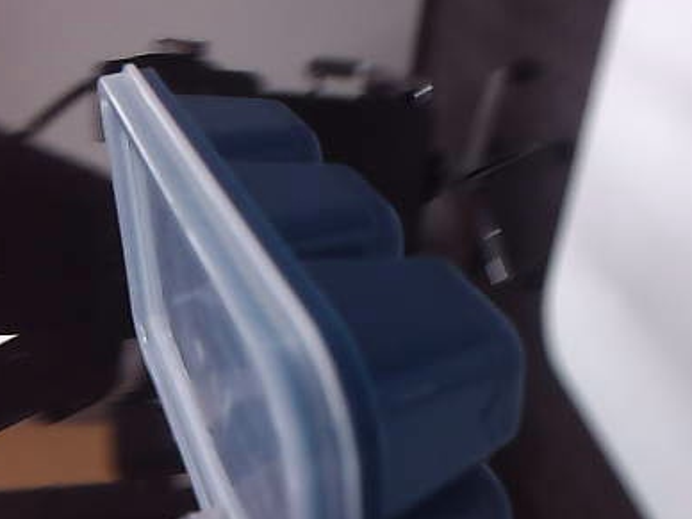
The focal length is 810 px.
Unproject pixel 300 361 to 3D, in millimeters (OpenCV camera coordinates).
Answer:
(-5, 11, 93)

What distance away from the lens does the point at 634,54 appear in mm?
461

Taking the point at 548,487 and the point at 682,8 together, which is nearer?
the point at 682,8

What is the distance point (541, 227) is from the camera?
207.2 centimetres

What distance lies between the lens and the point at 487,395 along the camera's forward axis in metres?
0.104

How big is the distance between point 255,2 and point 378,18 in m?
0.468

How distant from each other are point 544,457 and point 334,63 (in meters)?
1.201

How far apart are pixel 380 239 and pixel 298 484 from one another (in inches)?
1.95

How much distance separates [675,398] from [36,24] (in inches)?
118.23

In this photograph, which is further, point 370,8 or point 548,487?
point 370,8

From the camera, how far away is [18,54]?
3025 mm

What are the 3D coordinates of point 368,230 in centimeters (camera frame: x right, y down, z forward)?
(0.4, -0.5, 13.0)

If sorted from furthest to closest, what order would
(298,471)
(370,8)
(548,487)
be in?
(370,8), (548,487), (298,471)

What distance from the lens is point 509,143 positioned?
7.654 feet

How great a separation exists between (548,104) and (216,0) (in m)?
1.472

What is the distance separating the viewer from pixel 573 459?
6.148ft

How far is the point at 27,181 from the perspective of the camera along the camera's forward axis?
36.7cm

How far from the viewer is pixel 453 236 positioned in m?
2.747

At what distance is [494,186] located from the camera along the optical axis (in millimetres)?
2438

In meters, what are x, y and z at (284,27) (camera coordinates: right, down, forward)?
(-0.232, -0.879, 3.081)

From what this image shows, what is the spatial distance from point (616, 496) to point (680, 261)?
55.67 inches

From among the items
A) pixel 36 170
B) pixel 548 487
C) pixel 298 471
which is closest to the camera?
pixel 298 471

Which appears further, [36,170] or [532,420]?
[532,420]
